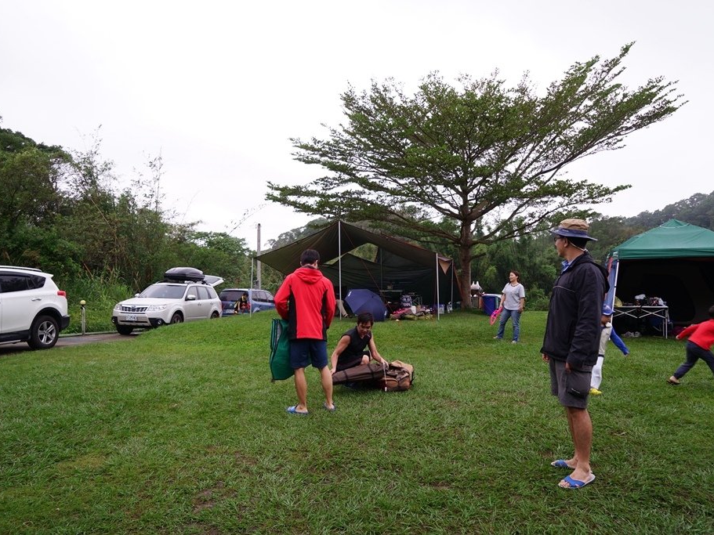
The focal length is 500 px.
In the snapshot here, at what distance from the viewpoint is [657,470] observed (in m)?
3.43

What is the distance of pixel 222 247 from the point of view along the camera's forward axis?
3673 cm

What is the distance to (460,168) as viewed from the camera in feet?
50.8

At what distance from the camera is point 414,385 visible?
6093mm

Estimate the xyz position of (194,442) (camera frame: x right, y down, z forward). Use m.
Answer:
(-1.33, 1.43, 4.14)

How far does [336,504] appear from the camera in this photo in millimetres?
3031

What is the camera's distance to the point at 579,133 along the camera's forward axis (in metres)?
16.9

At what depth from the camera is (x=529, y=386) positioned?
608 cm

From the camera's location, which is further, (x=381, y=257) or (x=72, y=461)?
(x=381, y=257)

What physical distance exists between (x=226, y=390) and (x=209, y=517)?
3085mm

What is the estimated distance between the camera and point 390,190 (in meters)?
17.3

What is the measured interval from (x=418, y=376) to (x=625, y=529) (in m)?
4.05

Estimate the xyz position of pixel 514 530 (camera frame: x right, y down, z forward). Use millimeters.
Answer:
(862, 1439, 2730)

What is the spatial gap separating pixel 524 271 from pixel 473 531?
28.5 meters

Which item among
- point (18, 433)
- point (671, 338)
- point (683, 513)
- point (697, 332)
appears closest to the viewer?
point (683, 513)

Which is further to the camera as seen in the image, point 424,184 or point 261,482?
point 424,184

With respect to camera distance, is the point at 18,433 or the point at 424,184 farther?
the point at 424,184

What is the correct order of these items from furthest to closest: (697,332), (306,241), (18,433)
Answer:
(306,241), (697,332), (18,433)

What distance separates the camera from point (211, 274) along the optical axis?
2703 cm

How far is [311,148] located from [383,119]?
3.11m

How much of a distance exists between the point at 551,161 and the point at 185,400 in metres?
16.1

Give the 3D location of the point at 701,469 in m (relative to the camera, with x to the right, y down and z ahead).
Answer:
(2.37, 1.39, 3.42)

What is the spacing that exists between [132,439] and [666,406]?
5.09m
